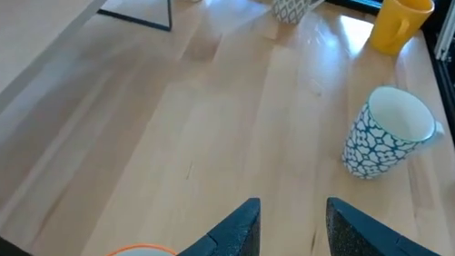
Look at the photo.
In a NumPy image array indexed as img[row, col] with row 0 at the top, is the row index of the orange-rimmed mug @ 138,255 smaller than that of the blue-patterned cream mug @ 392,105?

no

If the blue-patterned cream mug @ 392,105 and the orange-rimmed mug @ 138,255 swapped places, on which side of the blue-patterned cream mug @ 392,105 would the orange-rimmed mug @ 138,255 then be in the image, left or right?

right

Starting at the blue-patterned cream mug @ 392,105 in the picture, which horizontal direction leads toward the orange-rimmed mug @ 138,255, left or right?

left

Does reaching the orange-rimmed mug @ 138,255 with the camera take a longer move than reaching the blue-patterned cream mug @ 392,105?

no

